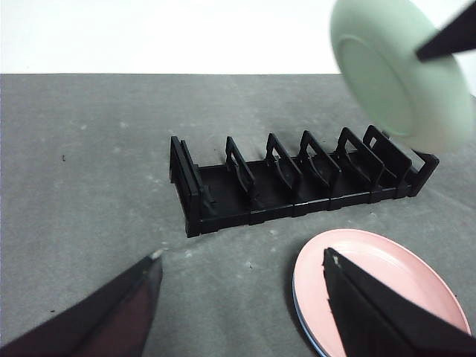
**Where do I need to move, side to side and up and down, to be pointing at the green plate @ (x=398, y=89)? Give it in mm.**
right 133 millimeters and up 41 millimeters

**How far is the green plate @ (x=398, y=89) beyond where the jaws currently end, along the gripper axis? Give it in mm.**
198 millimeters

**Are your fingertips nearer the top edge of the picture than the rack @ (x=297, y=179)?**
no

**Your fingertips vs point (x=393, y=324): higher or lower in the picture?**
higher

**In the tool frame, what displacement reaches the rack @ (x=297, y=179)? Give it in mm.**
right 73 millimeters, down 91 millimeters and forward 326 millimeters

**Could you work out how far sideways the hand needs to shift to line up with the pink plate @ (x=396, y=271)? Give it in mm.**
right 200 millimeters

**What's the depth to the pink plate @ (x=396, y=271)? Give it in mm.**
445 millimeters

